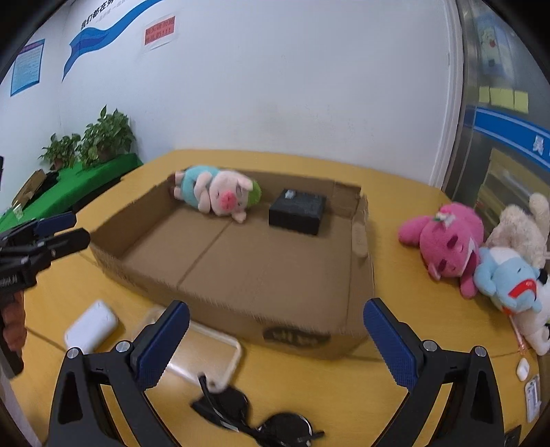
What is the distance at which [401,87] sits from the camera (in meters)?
0.515

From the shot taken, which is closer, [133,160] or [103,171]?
[103,171]

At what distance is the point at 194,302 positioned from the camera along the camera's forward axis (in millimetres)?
198

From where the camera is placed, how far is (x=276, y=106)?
28.03 inches

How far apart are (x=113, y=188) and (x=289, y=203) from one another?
665mm

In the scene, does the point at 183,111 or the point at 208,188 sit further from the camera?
the point at 183,111

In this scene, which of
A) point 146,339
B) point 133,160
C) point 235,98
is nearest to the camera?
point 146,339

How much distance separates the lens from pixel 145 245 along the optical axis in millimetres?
356

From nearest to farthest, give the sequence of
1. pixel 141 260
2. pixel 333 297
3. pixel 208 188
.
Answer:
pixel 333 297 < pixel 141 260 < pixel 208 188

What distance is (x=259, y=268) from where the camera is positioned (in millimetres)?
323

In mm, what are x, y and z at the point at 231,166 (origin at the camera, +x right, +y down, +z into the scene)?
(-148, -243, 696)

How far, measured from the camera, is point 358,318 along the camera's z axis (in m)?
0.221

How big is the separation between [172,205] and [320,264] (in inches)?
14.17

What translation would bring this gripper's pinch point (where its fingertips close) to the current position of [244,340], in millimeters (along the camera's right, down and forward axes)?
(-37, 94, 104)

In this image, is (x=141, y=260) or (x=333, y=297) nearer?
(x=333, y=297)

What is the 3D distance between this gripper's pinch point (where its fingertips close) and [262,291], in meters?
0.167

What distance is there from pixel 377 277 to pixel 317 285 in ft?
0.368

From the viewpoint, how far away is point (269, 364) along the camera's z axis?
0.690 ft

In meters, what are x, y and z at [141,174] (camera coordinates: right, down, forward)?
(-0.530, -0.243, 0.685)

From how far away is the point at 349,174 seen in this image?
2.229 ft

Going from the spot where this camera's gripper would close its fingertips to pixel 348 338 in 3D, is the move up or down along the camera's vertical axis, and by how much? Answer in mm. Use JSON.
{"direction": "down", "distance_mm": 55}

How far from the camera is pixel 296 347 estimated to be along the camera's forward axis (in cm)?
19.8

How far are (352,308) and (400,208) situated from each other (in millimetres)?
400

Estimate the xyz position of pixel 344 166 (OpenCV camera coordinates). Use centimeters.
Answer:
(27.5, -26.8, 74.7)

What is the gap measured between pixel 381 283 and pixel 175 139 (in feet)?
3.530

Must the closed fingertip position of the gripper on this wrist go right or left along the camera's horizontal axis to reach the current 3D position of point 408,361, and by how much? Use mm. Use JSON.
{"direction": "right", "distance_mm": 49}

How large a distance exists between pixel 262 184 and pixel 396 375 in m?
0.449
